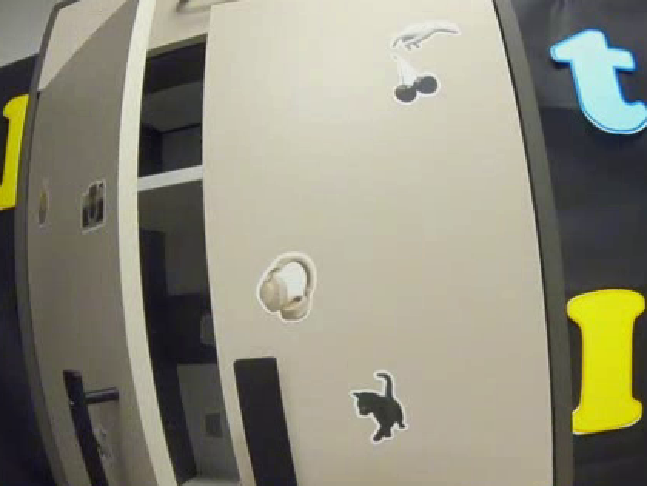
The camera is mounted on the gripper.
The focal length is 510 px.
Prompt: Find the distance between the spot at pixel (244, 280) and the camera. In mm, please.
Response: about 390 mm

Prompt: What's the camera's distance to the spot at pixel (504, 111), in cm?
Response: about 38.6 cm

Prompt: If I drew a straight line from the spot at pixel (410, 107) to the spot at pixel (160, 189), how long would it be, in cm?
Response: about 26.9 cm

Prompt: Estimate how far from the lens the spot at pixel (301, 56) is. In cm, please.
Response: about 41.0 cm

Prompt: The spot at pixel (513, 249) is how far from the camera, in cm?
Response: about 37.1 cm

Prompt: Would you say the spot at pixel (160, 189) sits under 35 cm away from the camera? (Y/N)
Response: N

